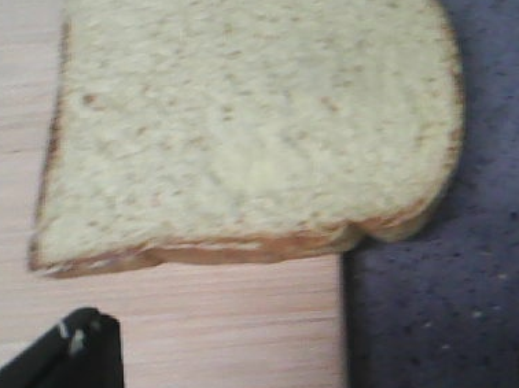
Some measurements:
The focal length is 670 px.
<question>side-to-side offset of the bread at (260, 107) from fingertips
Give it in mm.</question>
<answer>left by 20mm</answer>
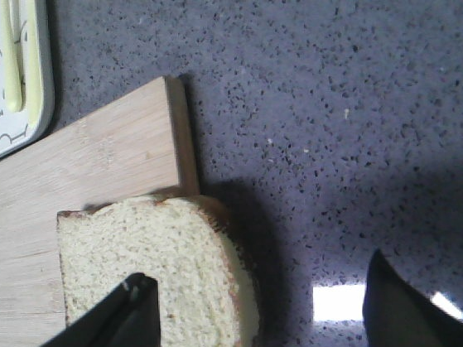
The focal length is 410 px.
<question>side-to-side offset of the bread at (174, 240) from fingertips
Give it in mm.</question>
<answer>left by 41mm</answer>
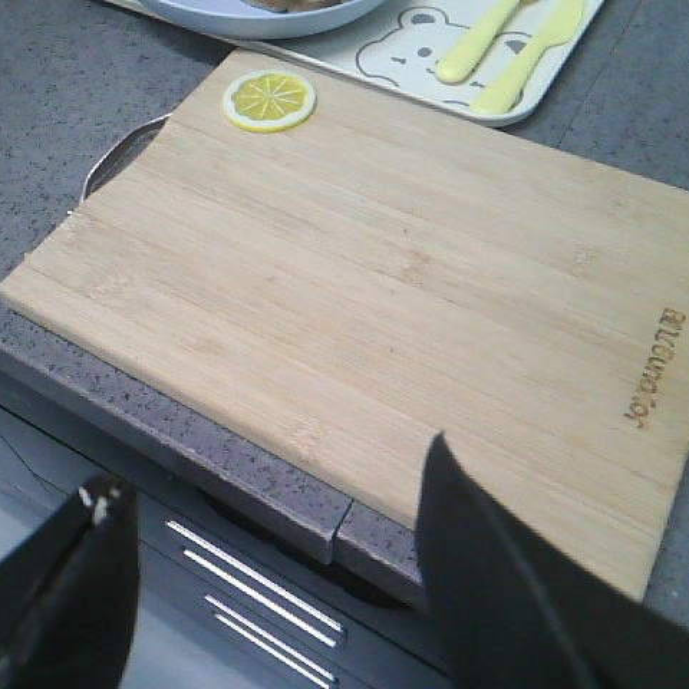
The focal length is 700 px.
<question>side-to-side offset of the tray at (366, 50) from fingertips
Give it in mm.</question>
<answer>right by 69mm</answer>
